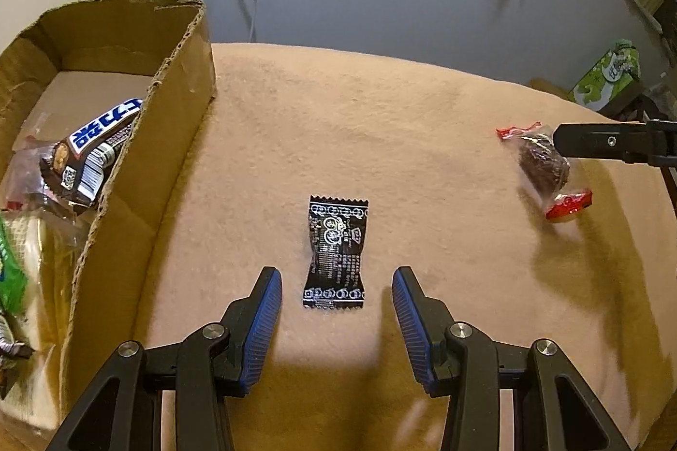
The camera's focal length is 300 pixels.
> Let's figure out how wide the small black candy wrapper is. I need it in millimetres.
22 millimetres or so.
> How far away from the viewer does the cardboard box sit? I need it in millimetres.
Maybe 107 millimetres.
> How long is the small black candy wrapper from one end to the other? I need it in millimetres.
51 millimetres or so.
